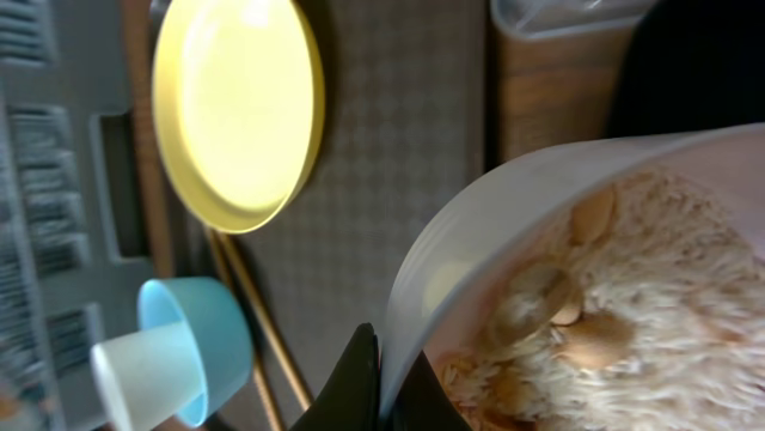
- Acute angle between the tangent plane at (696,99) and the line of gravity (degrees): 87°
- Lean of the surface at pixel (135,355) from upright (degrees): 3°
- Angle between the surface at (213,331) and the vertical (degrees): 3°
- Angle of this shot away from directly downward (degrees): 36°
